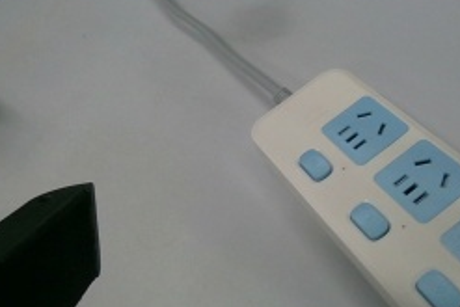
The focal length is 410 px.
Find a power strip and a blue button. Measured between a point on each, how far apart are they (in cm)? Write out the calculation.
Power strip: pixel (401, 198), depth ≈ 18.7 cm
Blue button: pixel (436, 289), depth ≈ 16.3 cm
Gap in the image plane ≈ 3.5 cm
Depth gap = 18.7 - 16.3 = 2.4 cm
Straight-line distance = √(gap in the image plane² + depth gap²) = √(3.5² + 2.4²) = 4.2 cm
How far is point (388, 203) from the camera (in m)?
0.188
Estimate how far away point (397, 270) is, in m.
0.172
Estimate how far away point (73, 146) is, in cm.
32.7
